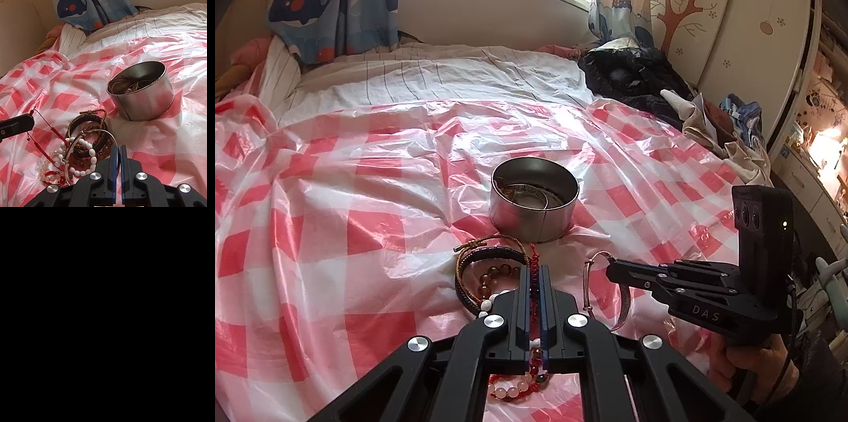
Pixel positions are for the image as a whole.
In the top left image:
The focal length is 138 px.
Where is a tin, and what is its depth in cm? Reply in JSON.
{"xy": [140, 93], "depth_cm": 16.8}
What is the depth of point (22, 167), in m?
0.195
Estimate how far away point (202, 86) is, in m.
0.173
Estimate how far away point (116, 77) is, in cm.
23.4
